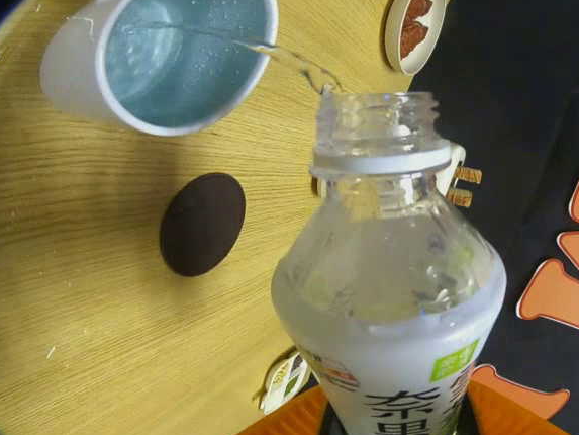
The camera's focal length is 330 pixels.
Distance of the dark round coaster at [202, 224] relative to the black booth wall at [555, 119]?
Around 64.1 cm.
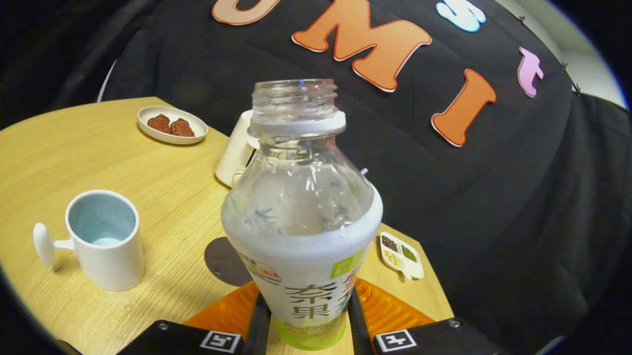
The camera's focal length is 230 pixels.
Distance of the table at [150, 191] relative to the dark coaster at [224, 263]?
Around 19.2 cm.
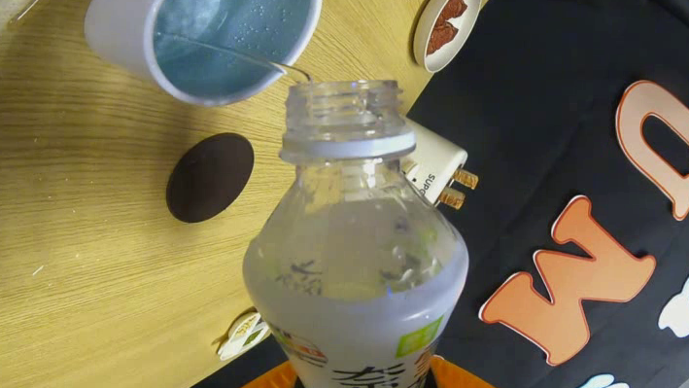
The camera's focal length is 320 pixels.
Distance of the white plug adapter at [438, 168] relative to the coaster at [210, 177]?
Around 25.6 cm.
